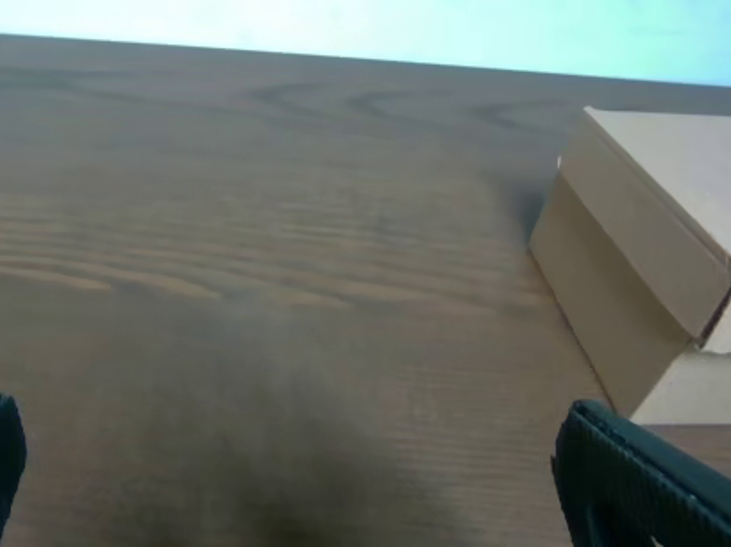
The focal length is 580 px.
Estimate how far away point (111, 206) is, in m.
0.384
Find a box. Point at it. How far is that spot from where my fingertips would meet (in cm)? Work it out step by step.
Where the fingertips would meet: at (280, 431), depth ≈ 9.5 cm
Box: at (694, 242), depth ≈ 22.8 cm
Forward = object depth - fingertip depth = 22.8 - 9.5 = 13.3 cm
Right of the fingertips ≈ 16.3 cm
Down from the fingertips ≈ -2.7 cm
Total distance = √(forward² + right² + down²) = √(13.3² + 16.3² + (-2.7)²) = 21.2 cm
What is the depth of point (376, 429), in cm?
26.7
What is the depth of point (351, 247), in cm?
36.5
